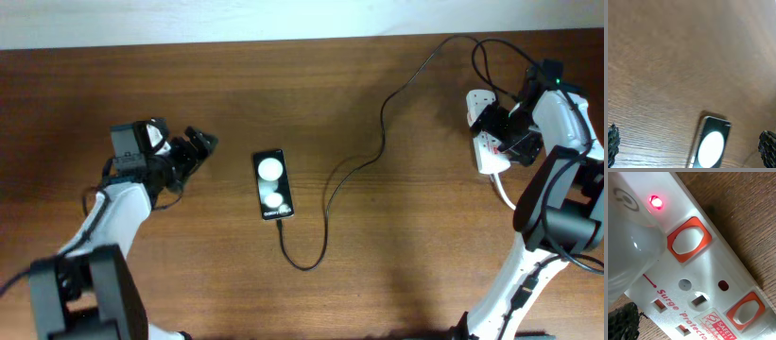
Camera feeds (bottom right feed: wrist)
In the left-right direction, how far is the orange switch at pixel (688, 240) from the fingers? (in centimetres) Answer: Best guess: 1.1 centimetres to the left.
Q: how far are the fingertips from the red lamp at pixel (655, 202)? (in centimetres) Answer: Roughly 6.9 centimetres.
